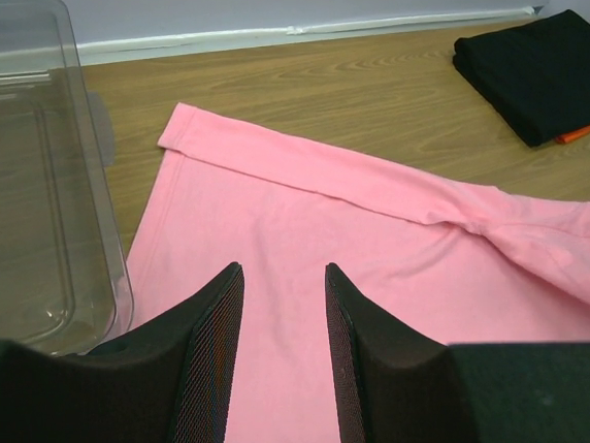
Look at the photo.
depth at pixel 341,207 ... 482 millimetres
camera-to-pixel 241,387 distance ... 366 millimetres
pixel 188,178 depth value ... 463 millimetres
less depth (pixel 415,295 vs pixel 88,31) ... Pixel 415,295
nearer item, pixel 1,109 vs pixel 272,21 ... Pixel 1,109
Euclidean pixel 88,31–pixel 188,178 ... 267 millimetres
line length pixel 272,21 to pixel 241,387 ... 531 millimetres
